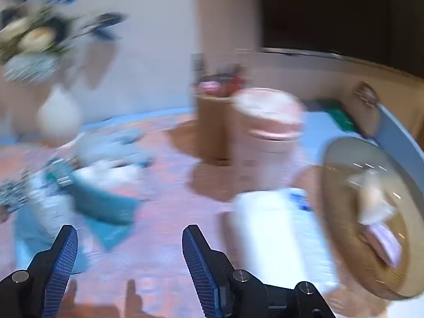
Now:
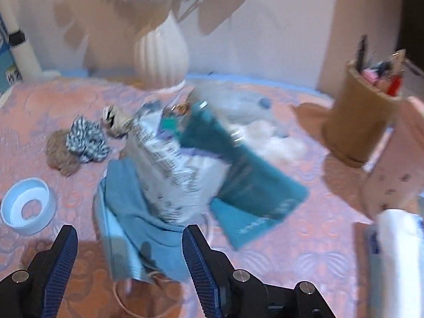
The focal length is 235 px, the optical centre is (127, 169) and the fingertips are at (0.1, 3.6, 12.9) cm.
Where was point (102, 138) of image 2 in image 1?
[22, 191]
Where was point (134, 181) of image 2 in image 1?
[30, 218]
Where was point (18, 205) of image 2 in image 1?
out of view
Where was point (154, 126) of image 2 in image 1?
[39, 180]
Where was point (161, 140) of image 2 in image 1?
[39, 189]
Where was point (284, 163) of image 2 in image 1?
[124, 185]
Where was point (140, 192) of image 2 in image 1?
[35, 223]
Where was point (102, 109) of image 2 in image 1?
[20, 170]
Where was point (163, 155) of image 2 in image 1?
[37, 199]
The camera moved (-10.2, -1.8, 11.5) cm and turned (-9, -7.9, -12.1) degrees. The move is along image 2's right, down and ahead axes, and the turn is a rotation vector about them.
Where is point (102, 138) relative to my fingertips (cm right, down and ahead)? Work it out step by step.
In image 1: (22, 191)
Lens distortion: too large to triangulate
Depth ≈ 29.2 cm
Right of the camera = (x - centre x) * depth / focal length = (102 - 127) * 29.2 / 235 = -3.1 cm
Down from the camera = (y - centre y) * depth / focal length = (138 - 169) * 29.2 / 235 = -3.9 cm
From the fingertips = (right, down, depth) - fingertips = (-3.1, -3.9, 29.2) - (0.1, 3.6, 12.9) = (-3.2, -7.5, 16.3) cm
Between the fingers? no
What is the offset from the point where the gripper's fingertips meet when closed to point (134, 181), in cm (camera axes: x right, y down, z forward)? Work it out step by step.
In image 1: (30, 218)
Lens distortion: too large to triangulate
Depth ≈ 20.4 cm
Right of the camera = (x - centre x) * depth / focal length = (134 - 127) * 20.4 / 235 = 0.6 cm
Down from the camera = (y - centre y) * depth / focal length = (181 - 169) * 20.4 / 235 = 1.0 cm
From the fingertips = (right, down, depth) - fingertips = (0.6, 1.0, 20.4) - (0.1, 3.6, 12.9) = (0.5, -2.6, 7.5) cm
Between the fingers? no
